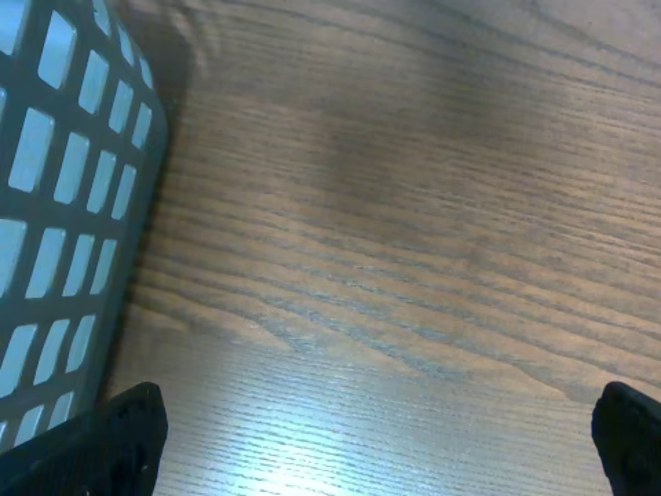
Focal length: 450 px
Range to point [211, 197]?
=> ~27.4cm
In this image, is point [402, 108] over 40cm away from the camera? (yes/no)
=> No
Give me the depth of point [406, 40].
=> ~27.3cm
